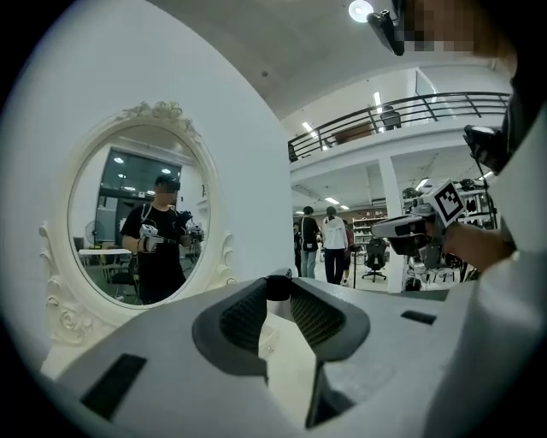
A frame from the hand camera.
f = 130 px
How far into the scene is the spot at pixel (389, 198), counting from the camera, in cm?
181 cm

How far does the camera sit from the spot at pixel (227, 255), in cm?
46 cm

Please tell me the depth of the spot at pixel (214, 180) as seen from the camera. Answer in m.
0.43 m

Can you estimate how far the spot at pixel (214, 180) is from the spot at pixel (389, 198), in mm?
2578 mm

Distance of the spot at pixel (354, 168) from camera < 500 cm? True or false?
True

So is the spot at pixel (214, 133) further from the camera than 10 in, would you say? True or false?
True

